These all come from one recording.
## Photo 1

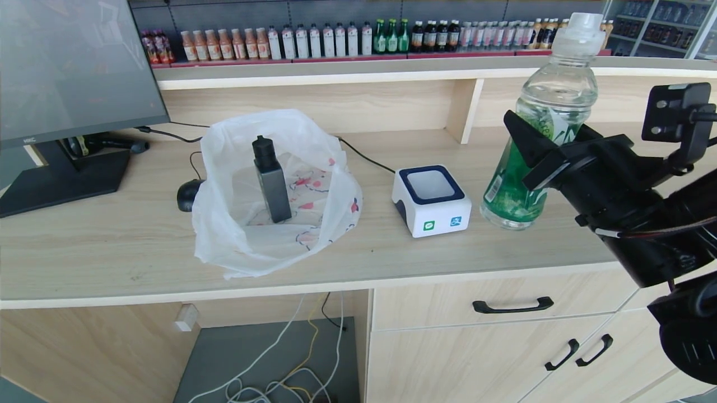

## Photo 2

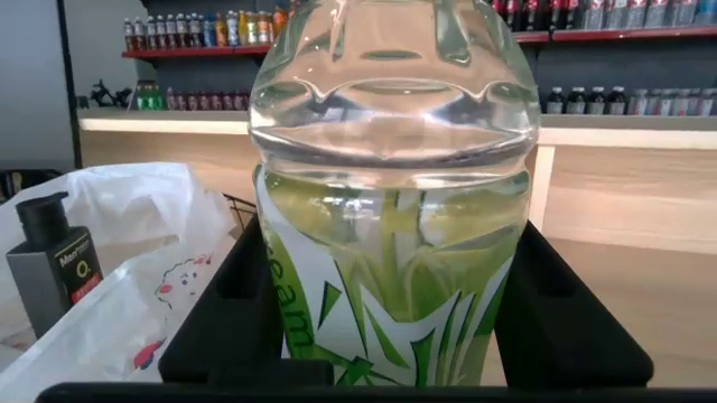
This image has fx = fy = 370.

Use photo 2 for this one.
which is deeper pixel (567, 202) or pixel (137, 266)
pixel (567, 202)

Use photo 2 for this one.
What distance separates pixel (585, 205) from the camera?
0.516 meters

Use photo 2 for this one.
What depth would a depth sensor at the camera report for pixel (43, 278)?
0.321 meters

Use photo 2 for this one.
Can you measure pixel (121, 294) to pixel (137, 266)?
0.022 meters

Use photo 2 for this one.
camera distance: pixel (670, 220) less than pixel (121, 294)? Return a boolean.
false

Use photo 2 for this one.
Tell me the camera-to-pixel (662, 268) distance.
0.467 meters

